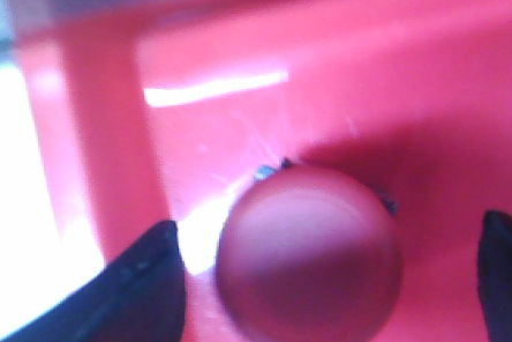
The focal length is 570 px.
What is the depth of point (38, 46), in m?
0.168
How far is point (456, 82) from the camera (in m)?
0.192
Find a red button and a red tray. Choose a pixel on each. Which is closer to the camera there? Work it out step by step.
Red button: at (310, 259), depth ≈ 11.6 cm
Red tray: at (482, 73), depth ≈ 19.2 cm
Comparison: 11.6 < 19.2
Answer: red button
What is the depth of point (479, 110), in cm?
19.2
